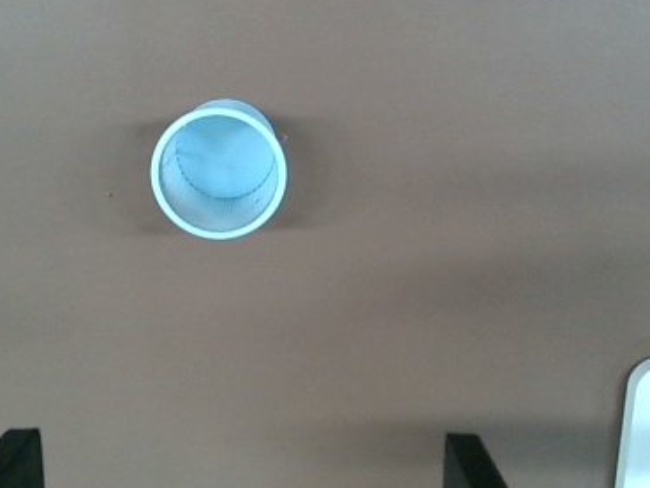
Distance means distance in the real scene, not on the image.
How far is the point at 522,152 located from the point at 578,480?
32.1cm

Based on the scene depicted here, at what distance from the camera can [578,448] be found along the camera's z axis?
65.2 cm

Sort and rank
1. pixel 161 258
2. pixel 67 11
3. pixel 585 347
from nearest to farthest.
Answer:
pixel 67 11 → pixel 161 258 → pixel 585 347

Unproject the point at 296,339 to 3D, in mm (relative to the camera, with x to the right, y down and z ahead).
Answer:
(-25, 82, 596)

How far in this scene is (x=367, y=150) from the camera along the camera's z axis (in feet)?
1.81

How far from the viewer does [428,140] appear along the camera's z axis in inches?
21.84

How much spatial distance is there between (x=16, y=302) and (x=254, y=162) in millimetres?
233

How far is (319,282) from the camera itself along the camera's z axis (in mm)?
582

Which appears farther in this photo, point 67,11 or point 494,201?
point 494,201

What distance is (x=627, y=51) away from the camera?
1.798 feet

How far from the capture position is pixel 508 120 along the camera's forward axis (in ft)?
1.82

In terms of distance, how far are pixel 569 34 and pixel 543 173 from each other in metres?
0.11

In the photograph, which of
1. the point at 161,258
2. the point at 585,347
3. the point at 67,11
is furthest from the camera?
the point at 585,347

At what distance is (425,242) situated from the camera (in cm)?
58.0

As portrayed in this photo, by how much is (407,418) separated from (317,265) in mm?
168

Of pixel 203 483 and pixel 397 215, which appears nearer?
pixel 397 215

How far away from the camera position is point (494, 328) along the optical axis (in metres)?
0.61

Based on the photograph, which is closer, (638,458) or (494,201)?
(494,201)

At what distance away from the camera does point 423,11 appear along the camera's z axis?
1.721ft

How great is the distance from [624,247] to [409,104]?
0.23m

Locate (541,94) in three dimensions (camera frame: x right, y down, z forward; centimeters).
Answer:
(17.5, -12.2, 55.2)

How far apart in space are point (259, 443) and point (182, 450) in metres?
0.07

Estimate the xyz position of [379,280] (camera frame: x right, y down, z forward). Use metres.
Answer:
(0.046, 0.031, 0.587)
